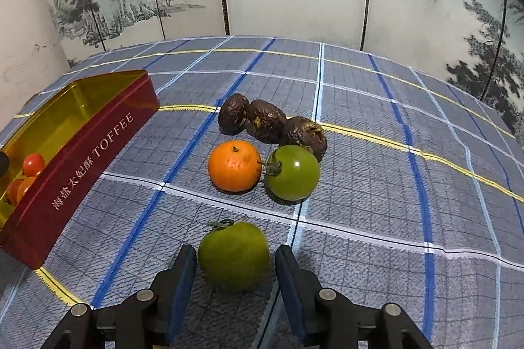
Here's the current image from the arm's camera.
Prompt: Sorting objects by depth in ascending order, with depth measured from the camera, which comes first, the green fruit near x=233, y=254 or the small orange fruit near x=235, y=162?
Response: the green fruit

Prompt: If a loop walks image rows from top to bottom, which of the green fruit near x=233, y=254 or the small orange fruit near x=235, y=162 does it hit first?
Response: the small orange fruit

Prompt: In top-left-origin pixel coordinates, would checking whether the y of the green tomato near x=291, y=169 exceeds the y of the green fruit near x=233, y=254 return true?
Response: no

